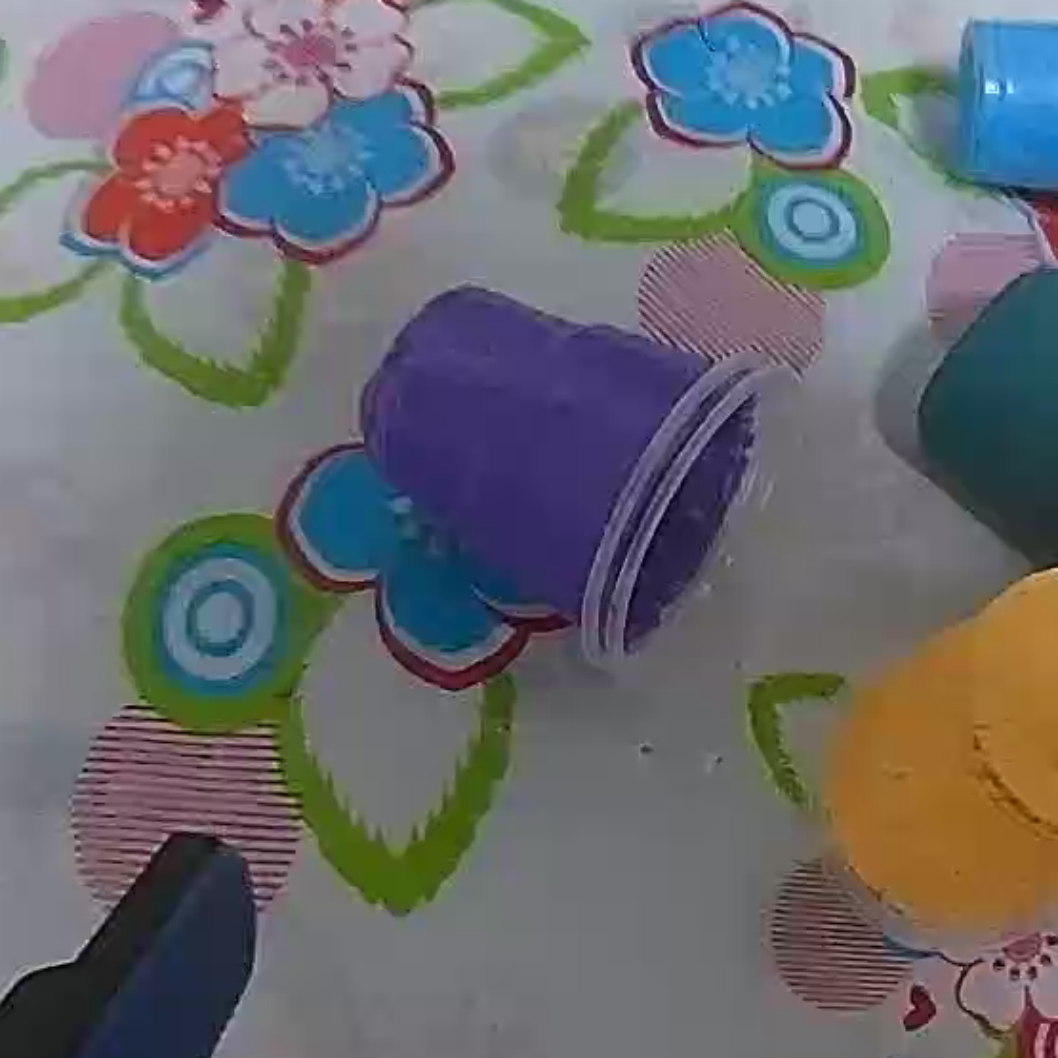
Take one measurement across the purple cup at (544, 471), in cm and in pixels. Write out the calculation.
Physical size: about 9.2 cm
Endpoints: (360, 421), (724, 520)
Size in pixels = sqrt((724 - 360)^2 + (520 - 421)^2) = 377 px
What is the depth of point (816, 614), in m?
0.294
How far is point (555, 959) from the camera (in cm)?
25.0
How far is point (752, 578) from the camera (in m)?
0.296
